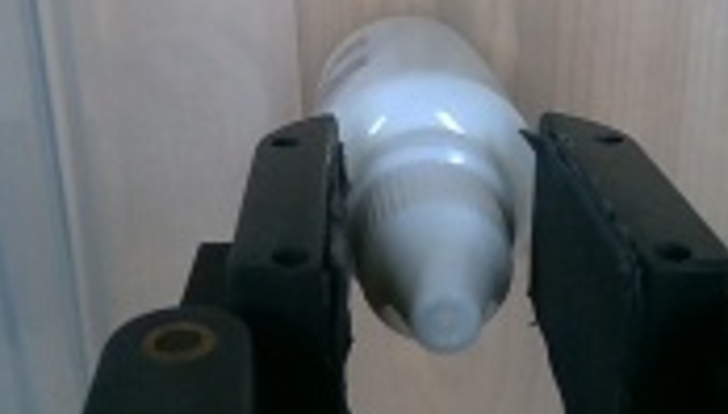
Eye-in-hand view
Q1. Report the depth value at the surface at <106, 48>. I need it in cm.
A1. 17.1 cm

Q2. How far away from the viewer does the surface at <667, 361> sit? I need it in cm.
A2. 7.2 cm

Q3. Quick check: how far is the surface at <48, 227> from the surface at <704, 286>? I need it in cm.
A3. 14.8 cm

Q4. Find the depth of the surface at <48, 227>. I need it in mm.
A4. 187 mm

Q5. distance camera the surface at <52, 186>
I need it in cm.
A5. 18.3 cm

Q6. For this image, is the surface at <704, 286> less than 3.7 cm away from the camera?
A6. nope

